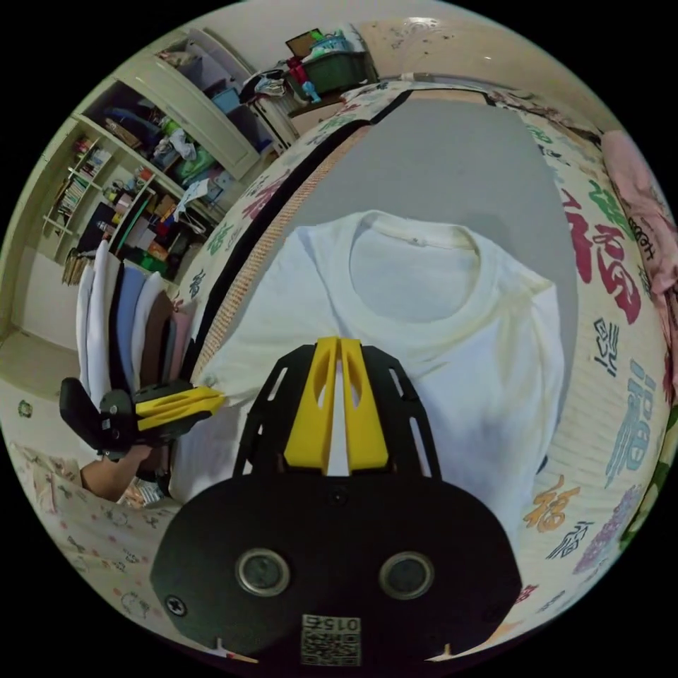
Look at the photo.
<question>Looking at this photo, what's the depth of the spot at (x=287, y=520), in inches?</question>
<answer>Estimated at 1.5 in.</answer>
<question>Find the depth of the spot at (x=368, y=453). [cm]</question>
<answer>Looks like 6.3 cm.</answer>
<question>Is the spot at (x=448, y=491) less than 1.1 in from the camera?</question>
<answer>No.</answer>
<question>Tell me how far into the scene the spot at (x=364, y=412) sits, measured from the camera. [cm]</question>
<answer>I'd say 7.7 cm.</answer>
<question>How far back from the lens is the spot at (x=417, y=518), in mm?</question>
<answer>Roughly 40 mm.</answer>
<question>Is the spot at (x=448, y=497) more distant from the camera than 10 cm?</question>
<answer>No.</answer>
